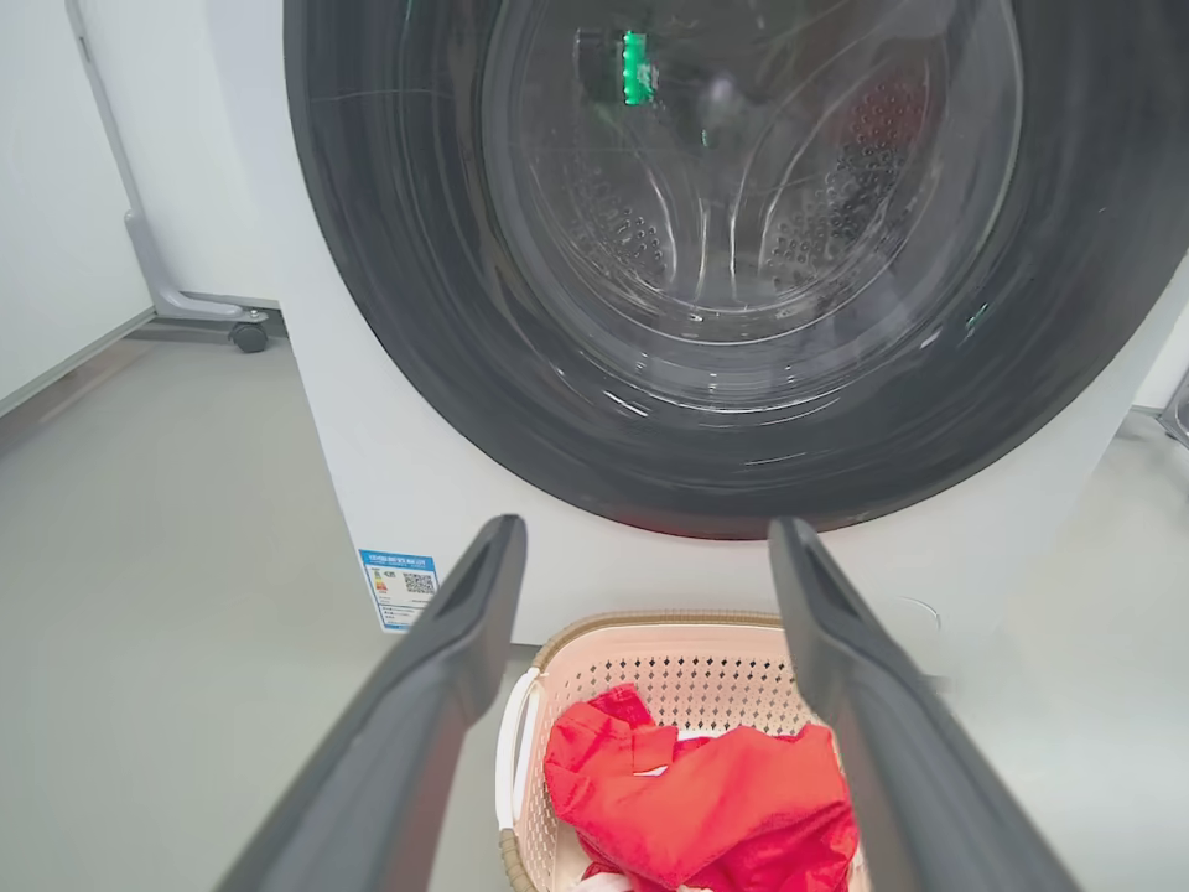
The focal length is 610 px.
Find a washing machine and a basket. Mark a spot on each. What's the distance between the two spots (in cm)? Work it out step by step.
Washing machine: pixel (716, 262), depth ≈ 39.9 cm
Basket: pixel (705, 660), depth ≈ 48.5 cm
Offset across the image ≈ 29.5 cm
Depth offset = 48.5 − 39.9 = 8.6 cm
Straight-line distance = √(offset across the image² + depth offset²) = √(29.5² + 8.6²) = 30.7 cm
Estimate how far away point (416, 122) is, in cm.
32.2
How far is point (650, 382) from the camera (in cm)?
42.4
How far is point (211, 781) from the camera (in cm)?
47.0
